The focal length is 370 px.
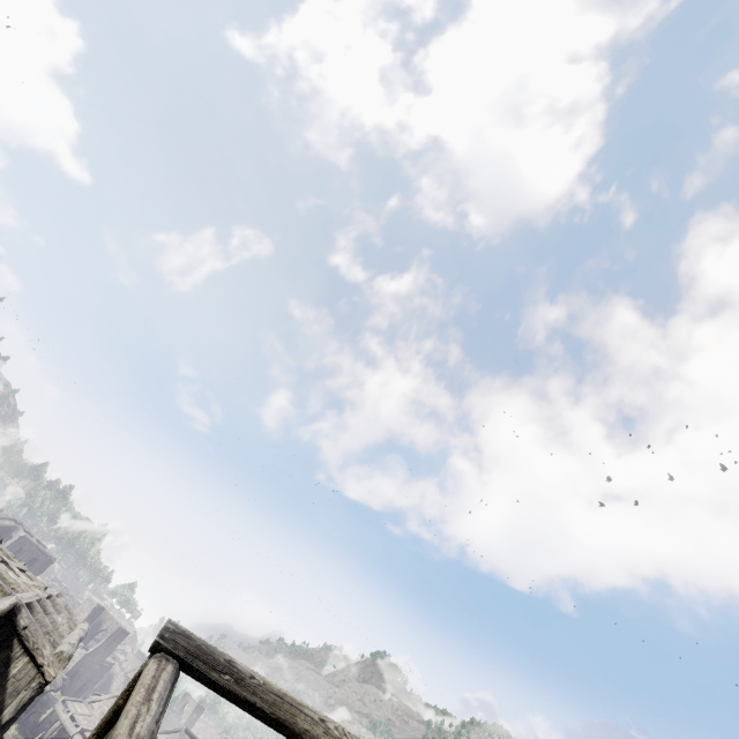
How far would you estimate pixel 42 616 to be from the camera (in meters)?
12.3

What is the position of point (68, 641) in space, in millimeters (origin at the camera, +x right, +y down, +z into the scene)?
(-10023, 9061, 12312)

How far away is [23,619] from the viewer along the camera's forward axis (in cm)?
1061

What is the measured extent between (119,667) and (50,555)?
130 ft

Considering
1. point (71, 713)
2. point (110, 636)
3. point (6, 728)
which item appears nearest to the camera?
point (6, 728)

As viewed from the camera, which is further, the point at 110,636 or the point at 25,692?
the point at 110,636

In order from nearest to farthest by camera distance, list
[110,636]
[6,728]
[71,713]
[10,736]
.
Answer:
1. [6,728]
2. [10,736]
3. [71,713]
4. [110,636]

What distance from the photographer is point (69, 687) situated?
48844 millimetres

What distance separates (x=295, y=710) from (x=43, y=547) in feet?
193

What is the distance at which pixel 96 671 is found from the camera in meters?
54.1

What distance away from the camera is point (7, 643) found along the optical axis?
10.3m

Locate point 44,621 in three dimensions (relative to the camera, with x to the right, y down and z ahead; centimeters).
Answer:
(-1080, 839, 1228)

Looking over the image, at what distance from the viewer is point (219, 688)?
211 inches

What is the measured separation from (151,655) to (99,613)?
71.4 metres

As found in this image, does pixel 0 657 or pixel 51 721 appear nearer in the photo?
pixel 0 657

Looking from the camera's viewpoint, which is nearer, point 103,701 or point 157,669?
point 157,669

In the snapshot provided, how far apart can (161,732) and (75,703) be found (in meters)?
10.7

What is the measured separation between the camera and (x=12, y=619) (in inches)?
413

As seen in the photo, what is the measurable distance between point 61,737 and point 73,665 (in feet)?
60.5

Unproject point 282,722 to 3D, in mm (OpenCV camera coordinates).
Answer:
(-1276, 5165, 5410)

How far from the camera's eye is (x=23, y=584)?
1314 centimetres

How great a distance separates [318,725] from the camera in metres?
5.55

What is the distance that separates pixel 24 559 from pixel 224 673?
191 ft
